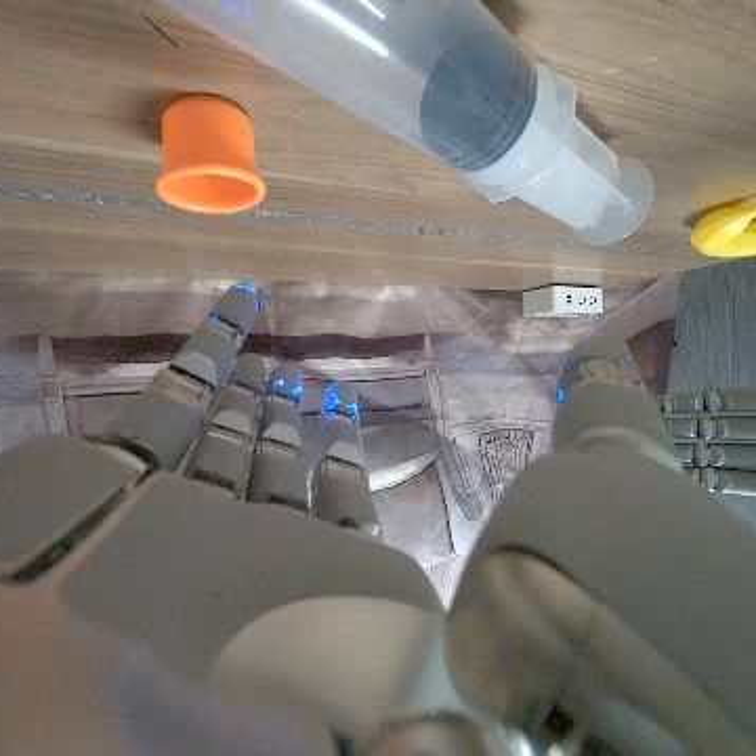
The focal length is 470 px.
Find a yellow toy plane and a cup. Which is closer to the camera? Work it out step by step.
Yellow toy plane: at (742, 221), depth: about 45.9 cm
Cup: at (208, 156), depth: about 23.3 cm
Compare the depths: 23.3 < 45.9
Closer: cup
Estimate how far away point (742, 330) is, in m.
1.719
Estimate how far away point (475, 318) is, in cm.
89.1
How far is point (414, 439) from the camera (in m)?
0.801
